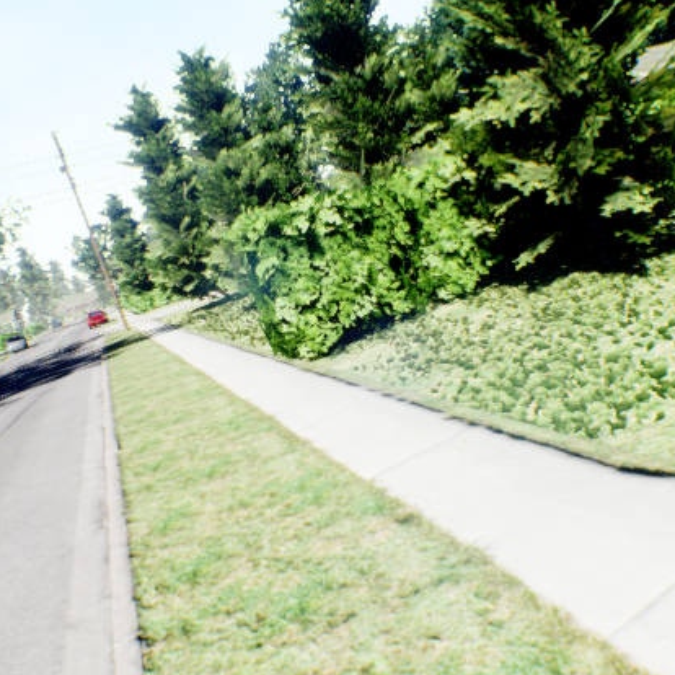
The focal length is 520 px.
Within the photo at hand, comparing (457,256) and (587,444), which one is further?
(457,256)

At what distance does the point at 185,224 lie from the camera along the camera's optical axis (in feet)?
89.2

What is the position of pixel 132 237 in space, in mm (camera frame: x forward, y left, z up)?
(51339, 20756, 10165)

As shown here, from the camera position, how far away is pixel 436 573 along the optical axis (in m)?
3.07

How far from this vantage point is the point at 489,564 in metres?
3.02

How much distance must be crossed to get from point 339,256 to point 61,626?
6.84 m

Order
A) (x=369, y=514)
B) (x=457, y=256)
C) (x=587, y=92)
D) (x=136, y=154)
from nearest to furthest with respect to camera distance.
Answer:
1. (x=369, y=514)
2. (x=587, y=92)
3. (x=457, y=256)
4. (x=136, y=154)

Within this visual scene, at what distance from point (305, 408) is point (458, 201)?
541 centimetres

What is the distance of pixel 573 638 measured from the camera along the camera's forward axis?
7.96 feet

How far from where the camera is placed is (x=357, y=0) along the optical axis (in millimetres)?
15254

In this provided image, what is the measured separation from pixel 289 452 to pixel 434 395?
1.81 metres

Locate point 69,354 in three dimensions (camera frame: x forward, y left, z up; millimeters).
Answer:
(28374, 15023, -934)

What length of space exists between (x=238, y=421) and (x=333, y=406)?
140 cm

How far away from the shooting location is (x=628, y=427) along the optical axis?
4.19 m

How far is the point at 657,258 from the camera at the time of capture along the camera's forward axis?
9050 millimetres

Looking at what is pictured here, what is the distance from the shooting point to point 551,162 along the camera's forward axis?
8.72 m

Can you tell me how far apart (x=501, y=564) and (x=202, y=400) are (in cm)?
648

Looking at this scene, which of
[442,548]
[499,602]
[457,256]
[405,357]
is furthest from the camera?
[457,256]

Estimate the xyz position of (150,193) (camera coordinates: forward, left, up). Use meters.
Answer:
(26.60, 9.82, 7.57)

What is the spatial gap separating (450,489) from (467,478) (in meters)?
0.17

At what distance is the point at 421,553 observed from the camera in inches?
129
